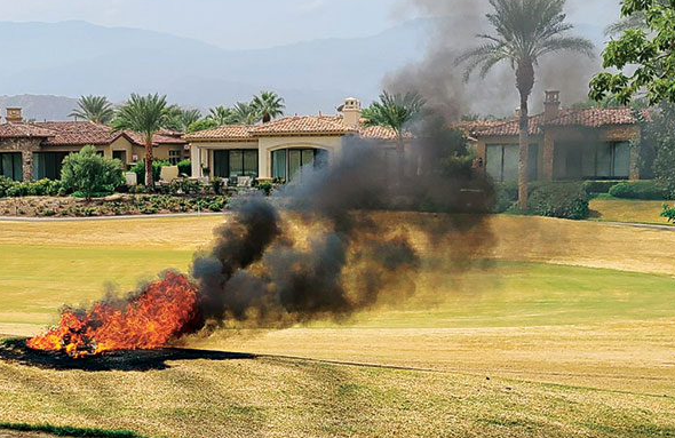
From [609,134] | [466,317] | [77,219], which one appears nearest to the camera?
[466,317]

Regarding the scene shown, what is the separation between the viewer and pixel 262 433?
9.85 meters

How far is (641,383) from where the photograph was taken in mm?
13751

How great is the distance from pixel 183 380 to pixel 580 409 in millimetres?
6437

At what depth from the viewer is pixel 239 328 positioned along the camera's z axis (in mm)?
16749

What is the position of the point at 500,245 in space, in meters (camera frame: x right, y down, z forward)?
(7.27, 1.17, 31.44)

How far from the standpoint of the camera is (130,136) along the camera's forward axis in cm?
7247

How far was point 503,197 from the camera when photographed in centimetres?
2658

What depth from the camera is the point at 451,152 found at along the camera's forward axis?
24.4 m

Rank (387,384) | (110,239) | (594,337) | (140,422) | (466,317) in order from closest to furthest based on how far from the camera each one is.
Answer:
(140,422)
(387,384)
(594,337)
(466,317)
(110,239)

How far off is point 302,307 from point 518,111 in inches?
447

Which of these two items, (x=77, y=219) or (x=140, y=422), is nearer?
(x=140, y=422)

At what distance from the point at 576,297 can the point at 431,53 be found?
951cm

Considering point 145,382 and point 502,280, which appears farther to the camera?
point 502,280

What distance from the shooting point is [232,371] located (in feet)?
39.9

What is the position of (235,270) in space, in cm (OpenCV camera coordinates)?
(-244, 123, 1663)

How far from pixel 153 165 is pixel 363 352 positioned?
183ft

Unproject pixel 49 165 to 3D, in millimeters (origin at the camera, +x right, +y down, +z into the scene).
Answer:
(-27071, -5059, 65169)

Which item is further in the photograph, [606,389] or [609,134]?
[609,134]

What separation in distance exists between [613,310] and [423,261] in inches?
233

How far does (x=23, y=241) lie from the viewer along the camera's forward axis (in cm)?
3707

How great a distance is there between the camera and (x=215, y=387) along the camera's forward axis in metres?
11.4

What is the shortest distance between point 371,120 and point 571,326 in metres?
36.4
